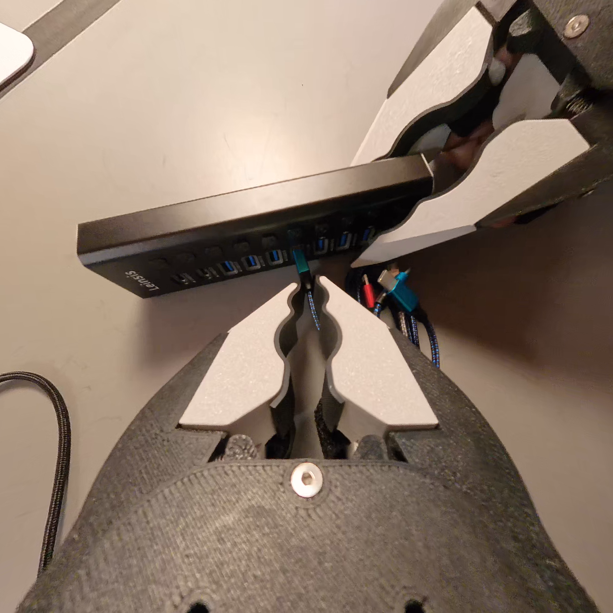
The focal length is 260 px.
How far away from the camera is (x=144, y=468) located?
2.20 inches

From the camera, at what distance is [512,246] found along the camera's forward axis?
166 mm

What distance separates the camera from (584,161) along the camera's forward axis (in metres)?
0.092

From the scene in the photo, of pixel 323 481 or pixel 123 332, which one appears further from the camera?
pixel 123 332

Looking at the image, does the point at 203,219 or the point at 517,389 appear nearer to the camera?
the point at 203,219

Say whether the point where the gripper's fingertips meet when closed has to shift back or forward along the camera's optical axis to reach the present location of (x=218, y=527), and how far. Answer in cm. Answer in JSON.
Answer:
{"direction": "back", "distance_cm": 10.8}

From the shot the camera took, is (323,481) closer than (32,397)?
Yes

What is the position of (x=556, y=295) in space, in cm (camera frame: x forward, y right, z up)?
(15.7, 15.3, 0.7)

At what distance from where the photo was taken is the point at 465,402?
0.069 metres

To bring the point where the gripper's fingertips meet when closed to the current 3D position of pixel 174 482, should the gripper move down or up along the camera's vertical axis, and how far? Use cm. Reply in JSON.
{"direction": "down", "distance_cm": 5.0}

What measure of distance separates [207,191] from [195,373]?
150 mm

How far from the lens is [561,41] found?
0.090 metres

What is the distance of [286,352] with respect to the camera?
0.362 feet

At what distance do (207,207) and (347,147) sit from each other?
12.7 cm

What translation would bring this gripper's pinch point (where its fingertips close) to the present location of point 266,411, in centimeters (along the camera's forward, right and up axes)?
(-8.4, -1.1, -4.4)

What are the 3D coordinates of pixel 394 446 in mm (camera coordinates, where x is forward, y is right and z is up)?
(60, 21, -33)

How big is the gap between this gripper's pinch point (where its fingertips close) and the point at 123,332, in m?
0.115

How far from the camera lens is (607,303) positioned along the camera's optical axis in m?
0.155

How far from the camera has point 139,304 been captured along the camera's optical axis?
0.159m

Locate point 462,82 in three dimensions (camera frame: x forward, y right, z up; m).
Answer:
(0.107, 0.065, 0.093)

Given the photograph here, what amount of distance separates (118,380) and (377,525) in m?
0.158

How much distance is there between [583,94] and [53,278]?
278 mm

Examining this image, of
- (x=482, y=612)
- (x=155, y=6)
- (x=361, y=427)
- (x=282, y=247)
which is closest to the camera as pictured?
(x=482, y=612)

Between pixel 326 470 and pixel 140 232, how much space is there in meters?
0.120

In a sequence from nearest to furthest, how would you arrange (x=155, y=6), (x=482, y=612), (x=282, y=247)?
(x=482, y=612)
(x=282, y=247)
(x=155, y=6)

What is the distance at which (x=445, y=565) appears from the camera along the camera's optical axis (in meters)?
0.041

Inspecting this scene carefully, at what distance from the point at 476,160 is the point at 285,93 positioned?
171mm
